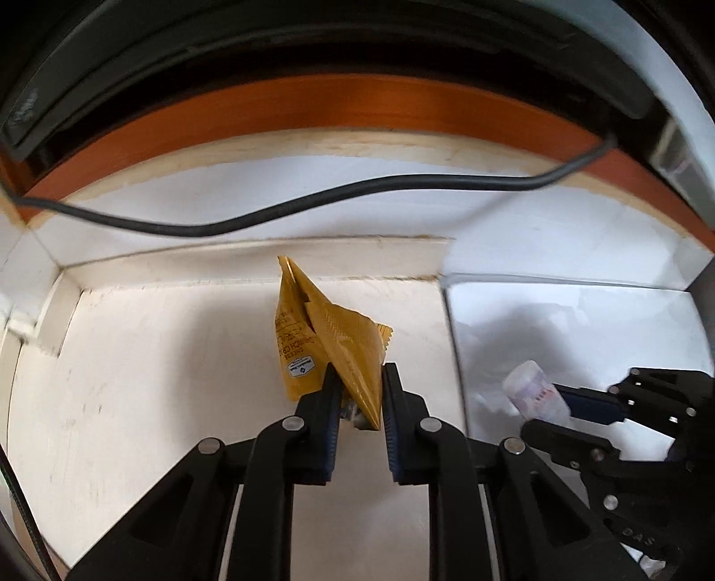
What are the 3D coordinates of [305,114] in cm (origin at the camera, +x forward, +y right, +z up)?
(9.8, -2.2, 8.2)

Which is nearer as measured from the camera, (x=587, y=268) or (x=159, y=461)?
(x=159, y=461)

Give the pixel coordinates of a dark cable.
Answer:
(313, 201)

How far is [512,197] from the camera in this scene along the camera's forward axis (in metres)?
0.138

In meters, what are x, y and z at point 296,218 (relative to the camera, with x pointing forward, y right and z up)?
(0.155, -0.035, 0.050)

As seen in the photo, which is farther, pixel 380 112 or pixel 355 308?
pixel 355 308

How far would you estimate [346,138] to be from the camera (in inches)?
4.34

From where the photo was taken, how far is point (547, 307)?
7.39 inches

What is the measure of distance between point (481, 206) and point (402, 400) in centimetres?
12.2

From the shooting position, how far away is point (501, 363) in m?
0.164

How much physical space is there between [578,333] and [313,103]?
245 mm

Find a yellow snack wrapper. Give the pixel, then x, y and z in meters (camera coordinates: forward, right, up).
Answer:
(333, 353), at (0.101, -0.008, -0.018)

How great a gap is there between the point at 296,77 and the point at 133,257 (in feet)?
0.603

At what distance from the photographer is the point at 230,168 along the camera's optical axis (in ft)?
0.386

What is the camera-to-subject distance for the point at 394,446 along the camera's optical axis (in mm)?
73

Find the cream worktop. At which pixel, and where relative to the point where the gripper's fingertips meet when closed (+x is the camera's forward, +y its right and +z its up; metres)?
(157, 380), offset (0.020, -0.138, -0.018)

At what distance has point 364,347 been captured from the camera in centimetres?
10.7

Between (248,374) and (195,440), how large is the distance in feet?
0.185

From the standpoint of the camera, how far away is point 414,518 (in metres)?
0.114

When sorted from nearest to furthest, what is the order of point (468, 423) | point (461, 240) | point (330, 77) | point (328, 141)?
point (330, 77) < point (328, 141) < point (468, 423) < point (461, 240)
